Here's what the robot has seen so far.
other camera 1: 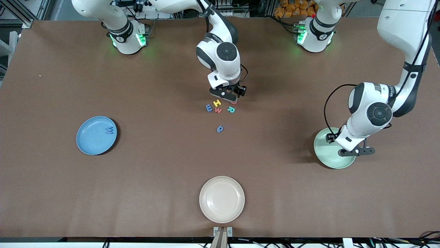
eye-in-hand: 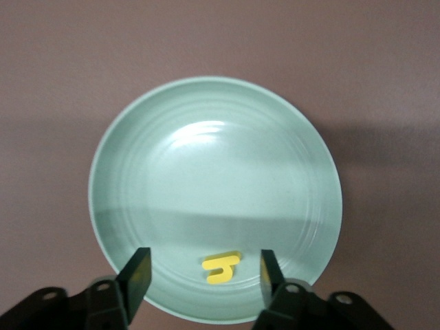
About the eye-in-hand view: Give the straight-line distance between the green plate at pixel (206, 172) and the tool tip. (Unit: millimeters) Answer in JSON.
{"value_mm": 85}

